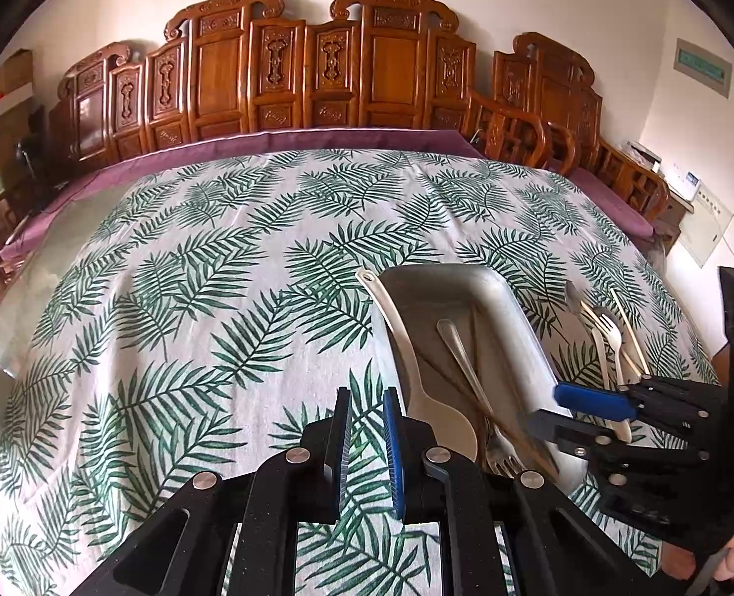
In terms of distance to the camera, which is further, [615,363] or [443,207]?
[443,207]

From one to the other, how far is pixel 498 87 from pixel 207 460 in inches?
61.23

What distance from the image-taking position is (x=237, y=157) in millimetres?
555

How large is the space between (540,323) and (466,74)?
1.245 metres

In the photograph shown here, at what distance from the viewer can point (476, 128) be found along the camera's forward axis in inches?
41.78

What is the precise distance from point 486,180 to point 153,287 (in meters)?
0.599

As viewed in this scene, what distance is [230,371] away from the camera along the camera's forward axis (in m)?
0.236

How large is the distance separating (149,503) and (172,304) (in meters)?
0.205

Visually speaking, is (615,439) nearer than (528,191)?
Yes

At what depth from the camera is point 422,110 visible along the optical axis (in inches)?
42.93

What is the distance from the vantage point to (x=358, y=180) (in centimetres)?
48.6

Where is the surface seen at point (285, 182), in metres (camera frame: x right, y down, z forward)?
(-0.135, -0.193, 0.471)

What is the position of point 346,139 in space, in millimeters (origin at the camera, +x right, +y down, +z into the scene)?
(-71, -554, 960)

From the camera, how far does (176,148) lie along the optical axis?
0.957 meters

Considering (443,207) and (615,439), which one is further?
(443,207)

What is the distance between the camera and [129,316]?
264mm

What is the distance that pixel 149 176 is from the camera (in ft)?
1.692

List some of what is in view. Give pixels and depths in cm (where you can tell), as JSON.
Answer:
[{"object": "fern-print cloth", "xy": [195, 280], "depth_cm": 30.6}, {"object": "wall", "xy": [705, 133]}]
